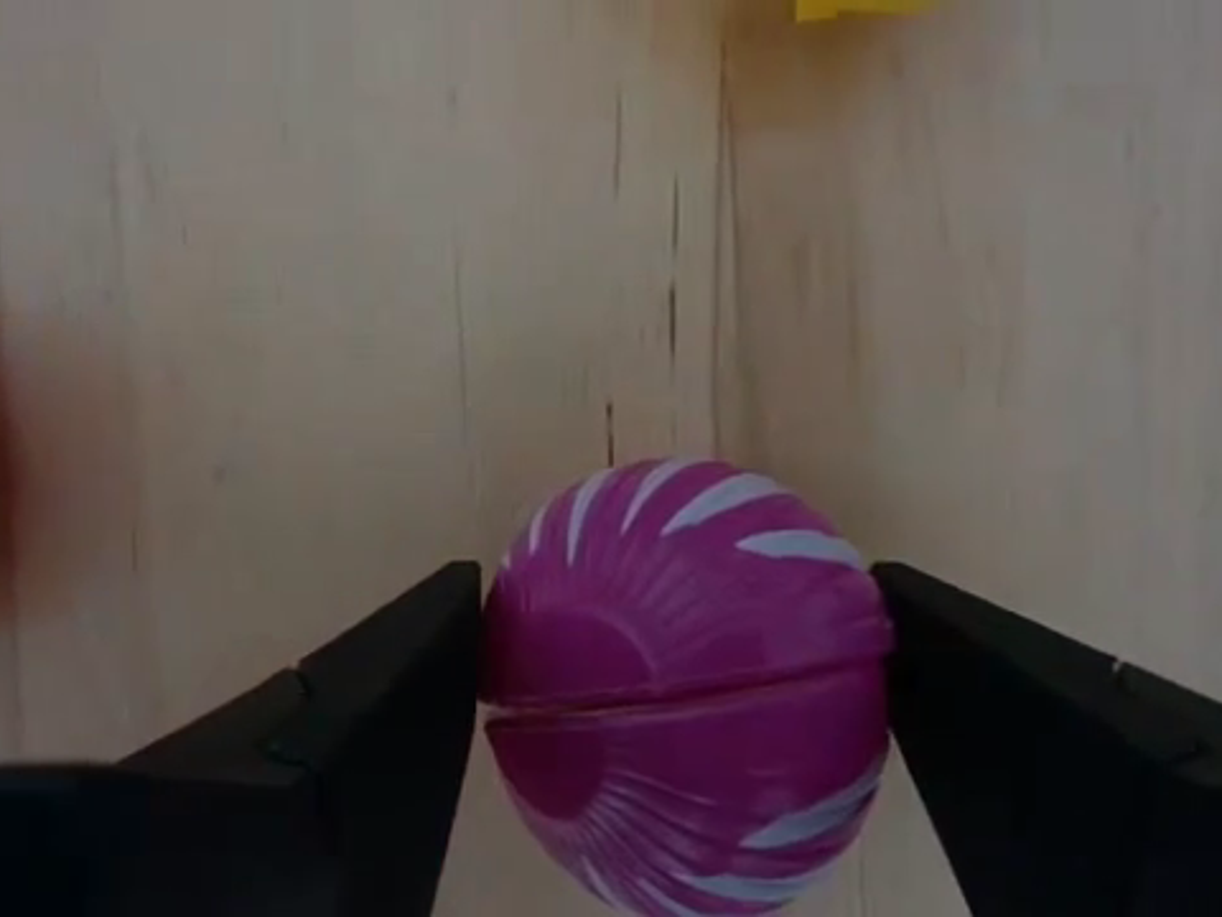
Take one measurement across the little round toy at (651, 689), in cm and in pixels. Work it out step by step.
Real size ≈ 4.4 cm
Endpoints: (482, 689), (884, 689)
Size in the image = 884 − 482 = 402 px
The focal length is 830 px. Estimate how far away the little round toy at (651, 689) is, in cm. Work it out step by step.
Depth = focal length × real size ÷ size in the image = 830 × 4.4 ÷ 402 = 9.1 cm
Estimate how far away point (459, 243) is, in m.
0.125
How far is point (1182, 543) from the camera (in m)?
0.133
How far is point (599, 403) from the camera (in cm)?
12.7
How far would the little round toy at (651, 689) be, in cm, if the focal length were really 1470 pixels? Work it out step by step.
Depth = focal length × real size ÷ size in the image = 1470 × 4.4 ÷ 402 = 16.1 cm
